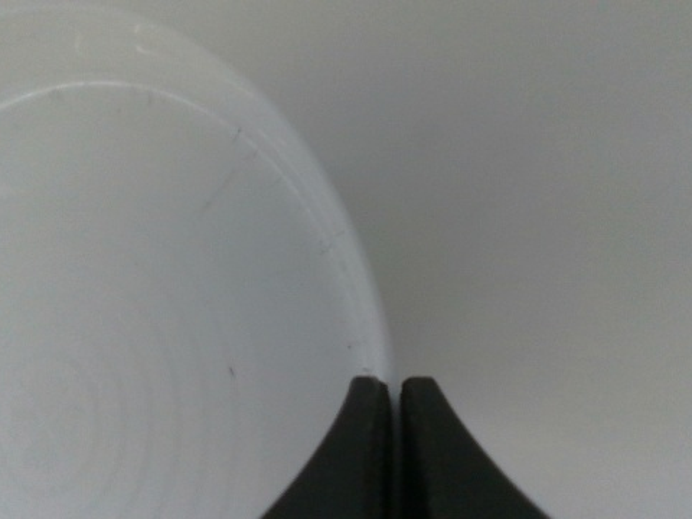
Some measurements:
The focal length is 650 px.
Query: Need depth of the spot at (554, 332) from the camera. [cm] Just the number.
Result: 22.2
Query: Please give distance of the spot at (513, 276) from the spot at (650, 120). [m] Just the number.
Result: 0.071
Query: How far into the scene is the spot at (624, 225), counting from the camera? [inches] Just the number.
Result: 8.7
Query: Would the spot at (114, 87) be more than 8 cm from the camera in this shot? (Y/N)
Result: Y
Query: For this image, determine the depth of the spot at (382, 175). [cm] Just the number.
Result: 24.8
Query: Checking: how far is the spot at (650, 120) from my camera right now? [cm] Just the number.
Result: 22.5
